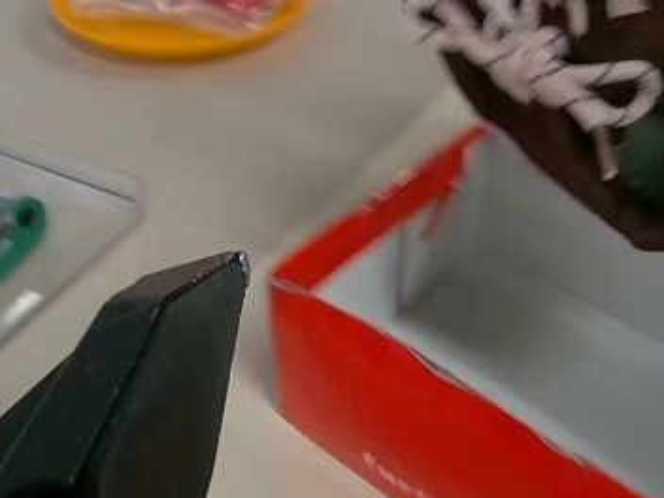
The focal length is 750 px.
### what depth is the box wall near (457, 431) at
About 23.0 centimeters

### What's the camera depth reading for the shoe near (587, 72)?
About 19.5 centimeters

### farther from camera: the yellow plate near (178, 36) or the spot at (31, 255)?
The yellow plate near (178, 36)

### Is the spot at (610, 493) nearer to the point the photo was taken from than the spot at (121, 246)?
Yes

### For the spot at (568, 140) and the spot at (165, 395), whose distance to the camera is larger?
The spot at (568, 140)

